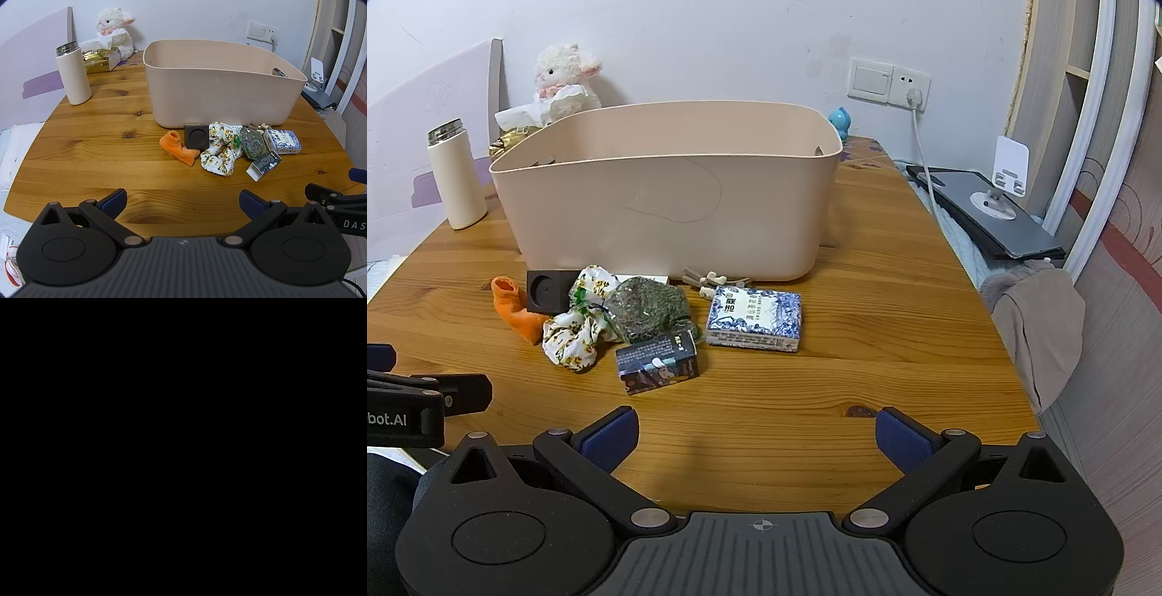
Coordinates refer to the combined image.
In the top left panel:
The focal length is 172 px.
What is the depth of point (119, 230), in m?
0.07
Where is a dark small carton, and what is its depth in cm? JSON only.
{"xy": [263, 165], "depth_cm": 22.1}
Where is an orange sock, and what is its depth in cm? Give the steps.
Location: (179, 148)
Opposite edges: (163, 135), (194, 161)
Size in the image = sqrt((194 - 163)^2 + (161 - 135)^2) = 40 px
Real size ≈ 5.5 cm
Distance from the camera = focal length * real size / size in the image = 172 * 5.5 / 40 = 23.6 cm
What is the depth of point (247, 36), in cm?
61.5
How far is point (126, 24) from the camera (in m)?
0.49
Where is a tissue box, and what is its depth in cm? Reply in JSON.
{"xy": [100, 57], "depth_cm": 46.1}
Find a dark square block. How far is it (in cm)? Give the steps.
Location: (197, 136)
Opposite edges: (196, 124), (196, 149)
Size in the image = 149 - 124 = 25 px
Real size ≈ 3.4 cm
Distance from the camera = focal length * real size / size in the image = 172 * 3.4 / 25 = 23.4 cm
